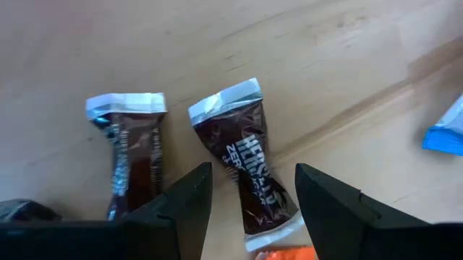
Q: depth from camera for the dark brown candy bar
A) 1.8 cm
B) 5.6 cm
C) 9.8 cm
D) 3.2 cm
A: C) 9.8 cm
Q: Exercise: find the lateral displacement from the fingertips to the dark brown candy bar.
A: left by 0.4 cm
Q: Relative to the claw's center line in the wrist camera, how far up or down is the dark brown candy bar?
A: up by 0.7 cm
